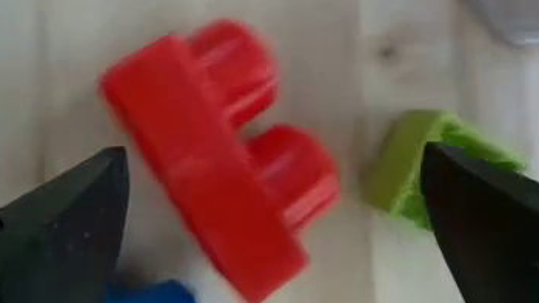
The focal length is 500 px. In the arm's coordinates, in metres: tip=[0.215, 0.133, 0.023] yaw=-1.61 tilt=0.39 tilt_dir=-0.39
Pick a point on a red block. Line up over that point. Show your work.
Red block: at (217, 160)
Where the gripper would land: (274, 164)
Gap right in the picture ≈ -0.015 m
Gap up in the picture ≈ 0.002 m
Picture right, in the arm's axes = (cos(yaw), sin(yaw)) = (cos(-1.61), sin(-1.61)) = (-0.039, -0.999)
Picture up, in the arm's axes = (-sin(yaw), cos(yaw)) = (0.999, -0.039)
Move = gap right × picture right + gap up × picture up = -0.015 × (-0.039, -0.999) + 0.002 × (0.999, -0.039) = (0.003, 0.015) m
New position = tip + move = (0.215, 0.133) + (0.003, 0.015) = (0.218, 0.148) m
Distance to move = √(0.003² + 0.015²) = 0.015 m
Lined up before the move (within 0.02 m)? 0.015 < 0.02, so yes
